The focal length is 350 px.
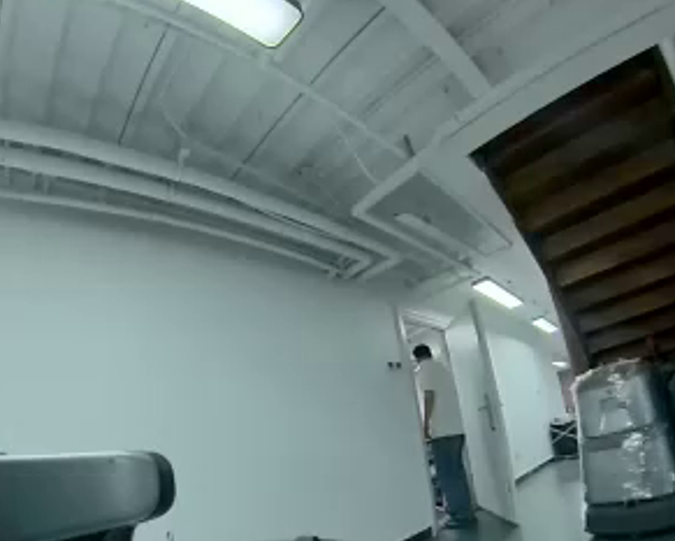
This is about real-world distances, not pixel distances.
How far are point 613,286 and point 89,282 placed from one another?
126.58 inches

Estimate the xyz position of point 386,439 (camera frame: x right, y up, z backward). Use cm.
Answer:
(36.5, -119.6, -228.3)

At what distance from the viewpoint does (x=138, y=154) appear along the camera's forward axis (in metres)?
1.41

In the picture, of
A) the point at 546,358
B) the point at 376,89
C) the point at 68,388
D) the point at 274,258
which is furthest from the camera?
the point at 546,358

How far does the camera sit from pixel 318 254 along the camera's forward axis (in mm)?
2479

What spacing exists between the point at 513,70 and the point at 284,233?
151.2cm

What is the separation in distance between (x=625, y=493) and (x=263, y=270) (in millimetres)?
2560

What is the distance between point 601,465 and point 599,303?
50.80 inches

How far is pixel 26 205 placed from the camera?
4.621ft

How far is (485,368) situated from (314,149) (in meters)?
2.07

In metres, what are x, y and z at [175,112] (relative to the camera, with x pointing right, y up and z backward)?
(-0.778, 0.812, -1.652)

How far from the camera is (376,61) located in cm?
163.4

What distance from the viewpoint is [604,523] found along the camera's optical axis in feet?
4.46

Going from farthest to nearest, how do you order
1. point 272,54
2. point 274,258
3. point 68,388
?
1. point 274,258
2. point 272,54
3. point 68,388

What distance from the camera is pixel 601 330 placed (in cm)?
244.4

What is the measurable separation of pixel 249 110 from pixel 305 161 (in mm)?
462

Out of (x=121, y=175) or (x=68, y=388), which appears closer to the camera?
(x=68, y=388)

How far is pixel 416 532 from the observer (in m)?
2.05

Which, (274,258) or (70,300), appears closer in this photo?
(70,300)

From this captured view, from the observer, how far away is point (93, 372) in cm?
128.7

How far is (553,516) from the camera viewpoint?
1.94m

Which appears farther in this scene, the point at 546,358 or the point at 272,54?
the point at 546,358

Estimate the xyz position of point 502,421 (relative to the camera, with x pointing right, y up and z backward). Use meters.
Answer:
(1.331, -1.130, -2.442)
